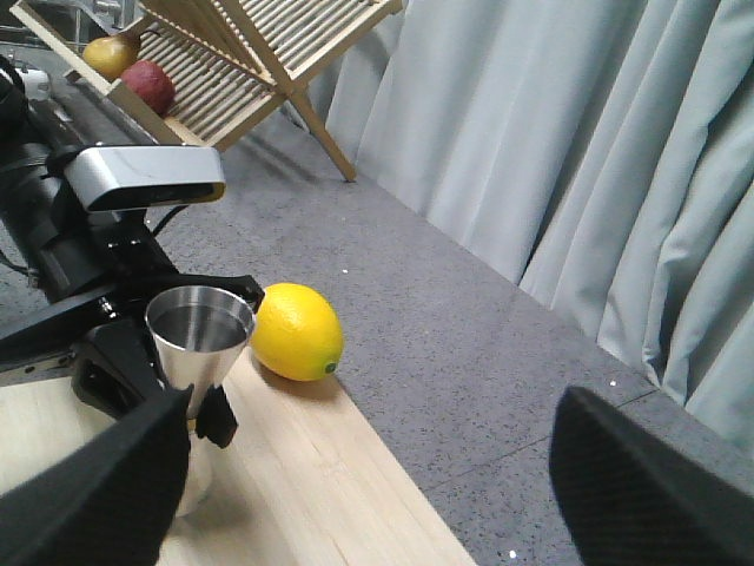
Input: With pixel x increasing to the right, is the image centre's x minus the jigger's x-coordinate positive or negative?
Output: positive
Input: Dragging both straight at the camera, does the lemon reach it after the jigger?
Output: yes
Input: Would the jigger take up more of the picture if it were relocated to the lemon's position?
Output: no
